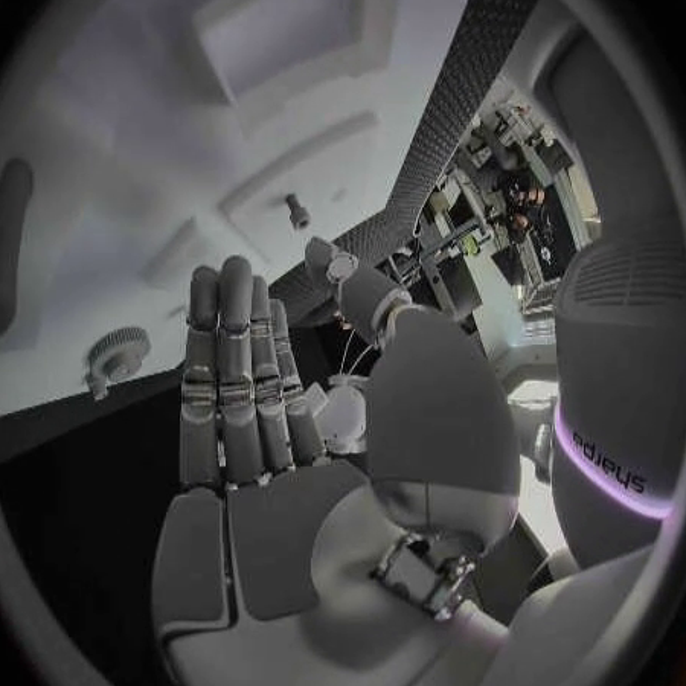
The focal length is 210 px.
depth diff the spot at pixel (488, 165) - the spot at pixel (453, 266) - 35.0 centimeters
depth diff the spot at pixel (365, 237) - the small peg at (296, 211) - 20.9 centimeters
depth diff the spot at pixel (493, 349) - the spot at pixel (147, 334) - 300.3 centimeters
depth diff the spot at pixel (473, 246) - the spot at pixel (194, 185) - 107.3 centimeters
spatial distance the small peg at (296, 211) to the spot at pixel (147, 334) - 16.2 centimeters
